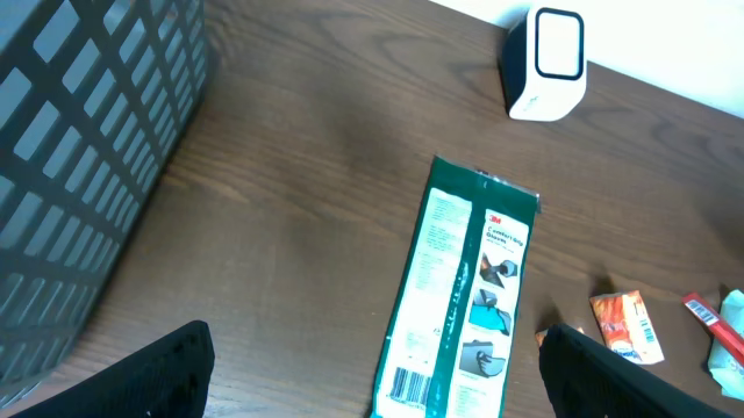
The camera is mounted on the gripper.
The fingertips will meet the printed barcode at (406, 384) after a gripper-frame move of 3.0 centimeters right, 24.0 centimeters down and 18.1 centimeters forward.
